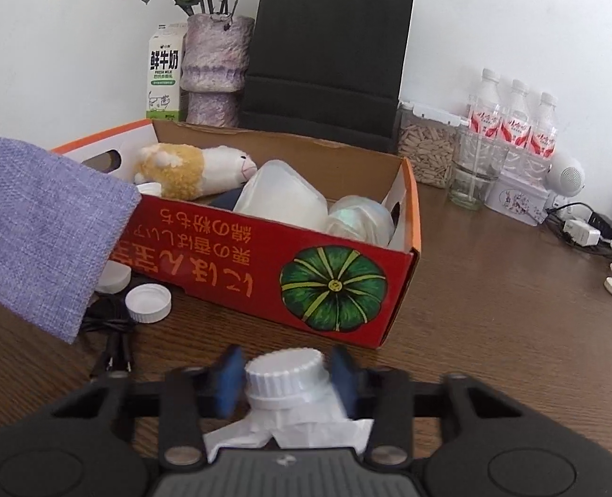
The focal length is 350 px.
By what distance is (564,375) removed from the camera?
0.20 meters

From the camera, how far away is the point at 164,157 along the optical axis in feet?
1.05

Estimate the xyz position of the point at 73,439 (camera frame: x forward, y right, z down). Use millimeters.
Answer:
(49, -44, 36)

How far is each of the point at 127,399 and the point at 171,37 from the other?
0.69 m

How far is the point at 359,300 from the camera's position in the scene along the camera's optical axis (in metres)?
0.19

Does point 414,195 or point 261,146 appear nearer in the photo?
point 414,195

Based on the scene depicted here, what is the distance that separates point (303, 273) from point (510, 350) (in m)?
0.17

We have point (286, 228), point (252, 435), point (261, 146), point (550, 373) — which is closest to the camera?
point (252, 435)

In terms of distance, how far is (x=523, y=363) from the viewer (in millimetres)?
213

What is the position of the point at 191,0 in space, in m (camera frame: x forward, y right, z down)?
(0.489, -0.197, -0.450)

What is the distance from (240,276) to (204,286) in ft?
0.10

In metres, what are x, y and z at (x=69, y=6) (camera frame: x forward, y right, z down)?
(0.629, -0.640, -0.695)

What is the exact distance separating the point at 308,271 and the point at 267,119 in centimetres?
44.5

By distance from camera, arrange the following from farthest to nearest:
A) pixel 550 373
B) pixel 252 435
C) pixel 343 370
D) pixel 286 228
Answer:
pixel 550 373 → pixel 286 228 → pixel 252 435 → pixel 343 370

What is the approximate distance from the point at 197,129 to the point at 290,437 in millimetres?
383

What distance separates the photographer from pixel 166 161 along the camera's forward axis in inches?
12.55

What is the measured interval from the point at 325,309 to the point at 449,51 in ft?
1.89

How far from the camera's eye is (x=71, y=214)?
15.6cm

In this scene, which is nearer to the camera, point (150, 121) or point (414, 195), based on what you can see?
point (414, 195)

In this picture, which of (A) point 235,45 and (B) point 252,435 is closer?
(B) point 252,435

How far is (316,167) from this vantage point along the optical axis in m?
0.40

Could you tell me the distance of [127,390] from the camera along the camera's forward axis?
76 mm

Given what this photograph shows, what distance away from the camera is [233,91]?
1.873 feet
